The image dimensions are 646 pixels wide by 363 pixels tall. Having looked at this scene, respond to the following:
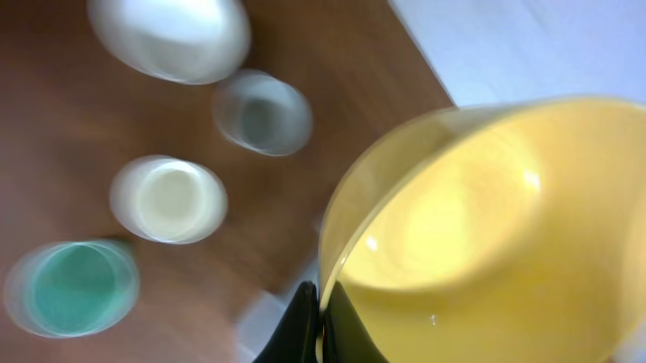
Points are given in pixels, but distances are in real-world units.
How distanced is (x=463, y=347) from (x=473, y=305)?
1.7cm

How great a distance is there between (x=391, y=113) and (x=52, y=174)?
0.42m

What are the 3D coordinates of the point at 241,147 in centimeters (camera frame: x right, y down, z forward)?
(-10.1, -4.3, 40.2)

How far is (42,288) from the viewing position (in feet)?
0.87

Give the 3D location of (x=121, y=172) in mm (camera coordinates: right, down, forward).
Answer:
(-219, -10, 350)

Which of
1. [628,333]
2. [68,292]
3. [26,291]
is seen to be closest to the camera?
[628,333]

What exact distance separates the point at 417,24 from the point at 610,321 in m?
0.47

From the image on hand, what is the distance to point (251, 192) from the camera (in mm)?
407

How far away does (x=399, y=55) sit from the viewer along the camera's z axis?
49.6 cm

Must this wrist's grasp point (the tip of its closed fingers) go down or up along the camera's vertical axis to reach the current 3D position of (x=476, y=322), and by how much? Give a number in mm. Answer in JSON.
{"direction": "down", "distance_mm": 21}

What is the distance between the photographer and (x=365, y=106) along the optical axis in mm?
473

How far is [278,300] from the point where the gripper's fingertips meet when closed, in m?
0.35

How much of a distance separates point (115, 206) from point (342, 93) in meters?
0.31

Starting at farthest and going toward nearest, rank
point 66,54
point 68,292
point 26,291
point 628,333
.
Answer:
point 66,54 → point 68,292 → point 26,291 → point 628,333

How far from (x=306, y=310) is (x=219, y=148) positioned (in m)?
0.35

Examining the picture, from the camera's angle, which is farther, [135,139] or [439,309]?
[135,139]

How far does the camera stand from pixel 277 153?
0.42 metres

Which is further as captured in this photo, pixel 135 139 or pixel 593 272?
pixel 135 139

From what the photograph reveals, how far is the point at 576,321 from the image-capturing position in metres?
0.12

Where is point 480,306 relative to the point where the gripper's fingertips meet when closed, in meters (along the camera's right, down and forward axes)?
(0.063, 0.016, 0.034)

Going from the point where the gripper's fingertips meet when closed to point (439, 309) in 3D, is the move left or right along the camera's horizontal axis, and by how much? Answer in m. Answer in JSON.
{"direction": "right", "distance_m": 0.047}

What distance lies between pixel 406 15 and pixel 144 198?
0.44m

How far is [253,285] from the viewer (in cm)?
41.0

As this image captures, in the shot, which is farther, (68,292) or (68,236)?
(68,236)

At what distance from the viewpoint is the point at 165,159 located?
14.45 inches

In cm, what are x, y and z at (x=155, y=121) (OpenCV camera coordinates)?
(-18.8, -6.8, 36.3)

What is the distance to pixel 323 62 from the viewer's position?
0.45m
